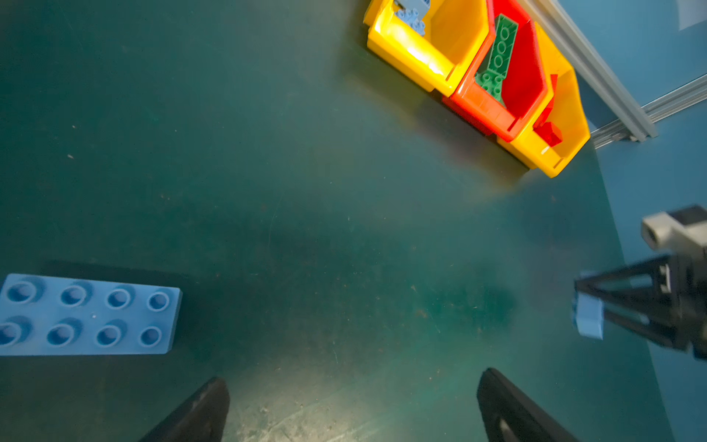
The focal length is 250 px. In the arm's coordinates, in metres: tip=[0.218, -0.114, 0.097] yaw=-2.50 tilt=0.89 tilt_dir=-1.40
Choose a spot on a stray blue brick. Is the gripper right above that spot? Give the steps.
Stray blue brick: at (60, 315)
Going straight down, the gripper lands at: (280, 357)
Offset right in the picture ≈ -0.106 m
Offset up in the picture ≈ 0.025 m
Picture right, in the arm's axes = (cos(yaw), sin(yaw)) = (cos(-2.50), sin(-2.50)) = (-0.801, -0.598)
Picture up, in the arm's axes = (-sin(yaw), cos(yaw)) = (0.598, -0.801)
Move = offset right × picture right + offset up × picture up = -0.106 × (-0.801, -0.598) + 0.025 × (0.598, -0.801) = (0.100, 0.043) m
Target = tip + move = (0.218, -0.114) + (0.100, 0.043) = (0.318, -0.071) m
Length of the move = √(0.100² + 0.043²) = 0.109 m
Lined up (within 0.02 m)? 0.109 ≥ 0.02, so no
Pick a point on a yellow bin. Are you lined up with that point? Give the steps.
Yellow bin: at (435, 57)
Going straight down, the gripper lands at: (280, 357)
Offset right in the picture ≈ 0.139 m
Offset up in the picture ≈ 0.285 m
Picture right, in the arm's axes = (cos(yaw), sin(yaw)) = (cos(-2.50), sin(-2.50)) = (-0.801, -0.598)
Picture up, in the arm's axes = (-sin(yaw), cos(yaw)) = (0.598, -0.801)
Move = offset right × picture right + offset up × picture up = 0.139 × (-0.801, -0.598) + 0.285 × (0.598, -0.801) = (0.059, -0.311) m
Target = tip + move = (0.218, -0.114) + (0.059, -0.311) = (0.277, -0.425) m
Length of the move = √(0.059² + (-0.311)²) = 0.317 m
Lined up (within 0.02 m)? 0.317 ≥ 0.02, so no
